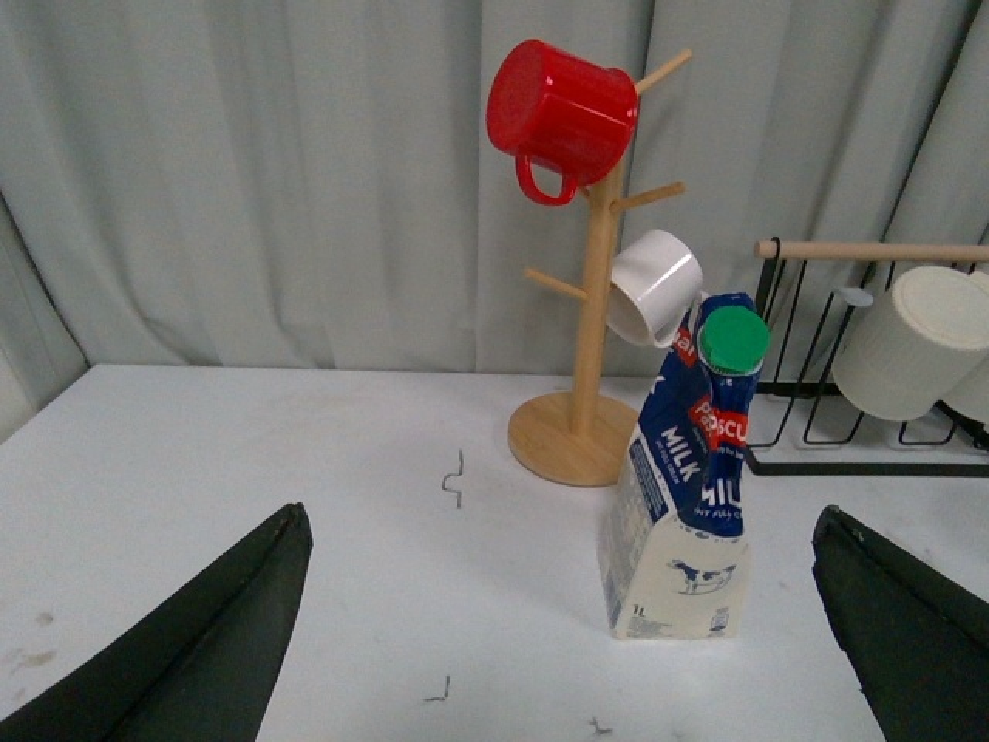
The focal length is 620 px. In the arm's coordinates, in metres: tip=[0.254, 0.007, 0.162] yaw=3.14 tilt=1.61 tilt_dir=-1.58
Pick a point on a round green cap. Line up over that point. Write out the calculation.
Round green cap: pixel (733, 333)
Where the gripper would land: below the picture
Error right in the picture ~ 0.105 m
Error up in the picture ~ 0.179 m
Picture right, in the arm's axes = (cos(yaw), sin(yaw)) = (cos(3.14), sin(3.14)) = (-1.000, 0.002)
Picture up, in the arm's axes = (-sin(yaw), cos(yaw)) = (-0.002, -1.000)
Move = error right * picture right + error up * picture up = 0.105 * (-1.000, 0.002) + 0.179 * (-0.002, -1.000) = (-0.105, -0.179) m
New position = tip + move = (0.254, 0.007) + (-0.105, -0.179) = (0.149, -0.172) m
Length of the move = sqrt((-0.105)**2 + (-0.179)**2) = 0.208 m
Lined up to begin with (within 0.02 m)? 0.208 >= 0.02, so no
